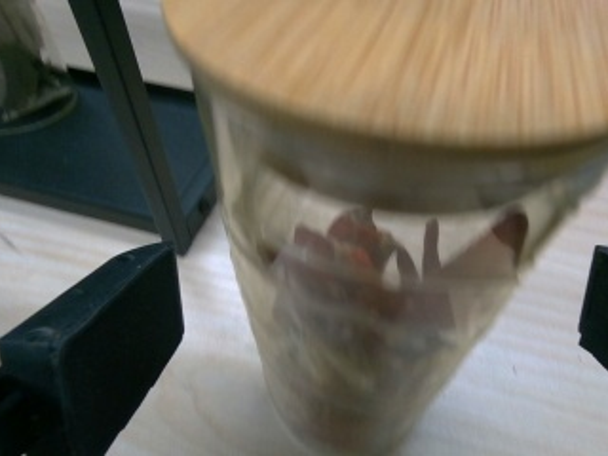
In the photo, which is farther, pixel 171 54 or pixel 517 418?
pixel 171 54

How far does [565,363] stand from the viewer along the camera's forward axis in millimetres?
177

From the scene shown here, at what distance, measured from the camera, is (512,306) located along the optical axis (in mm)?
195

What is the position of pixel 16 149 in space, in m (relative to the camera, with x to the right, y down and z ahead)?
(-0.161, -0.044, 0.247)

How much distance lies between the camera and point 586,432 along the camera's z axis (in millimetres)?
159

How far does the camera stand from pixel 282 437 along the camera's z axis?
163 millimetres

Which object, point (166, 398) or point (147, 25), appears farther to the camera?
point (147, 25)

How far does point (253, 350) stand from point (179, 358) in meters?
0.03

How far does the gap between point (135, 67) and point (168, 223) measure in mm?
76

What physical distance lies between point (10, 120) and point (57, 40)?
14.0 cm

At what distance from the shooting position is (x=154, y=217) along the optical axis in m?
0.20

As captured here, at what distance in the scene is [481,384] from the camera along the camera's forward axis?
0.17m

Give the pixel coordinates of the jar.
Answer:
(396, 285)

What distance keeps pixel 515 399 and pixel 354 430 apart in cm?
7.7

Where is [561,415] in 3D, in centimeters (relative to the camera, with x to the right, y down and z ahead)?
(10.8, 7.9, 16.3)

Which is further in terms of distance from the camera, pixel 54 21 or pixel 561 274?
pixel 54 21

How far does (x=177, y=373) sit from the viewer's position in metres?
0.18

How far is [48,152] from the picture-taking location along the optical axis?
24.4 centimetres
